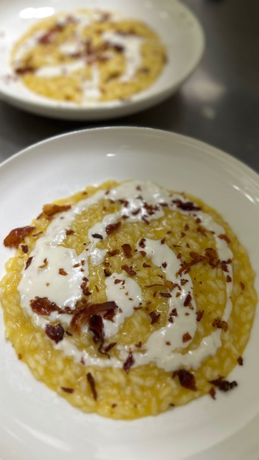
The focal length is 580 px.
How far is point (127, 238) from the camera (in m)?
0.42
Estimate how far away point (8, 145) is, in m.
0.55
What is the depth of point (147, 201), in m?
0.45
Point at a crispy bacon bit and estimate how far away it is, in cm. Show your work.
Location: (88, 312)
Edge pixels: (71, 321), (112, 301)
Span in pixels = √((112 - 71)² + (321 - 301)²) = 46 px
Real span ≈ 3.1 cm
Depth = focal length × real span / span in pixels = 580 × 3.1 / 46 = 39.1 cm
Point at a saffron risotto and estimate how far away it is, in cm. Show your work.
Location: (88, 57)
Edge pixels: (11, 59), (164, 54)
Span in pixels = √((164 - 11)² + (59 - 54)²) = 153 px
Real span ≈ 16.2 cm
Depth = focal length × real span / span in pixels = 580 × 16.2 / 153 = 61.4 cm
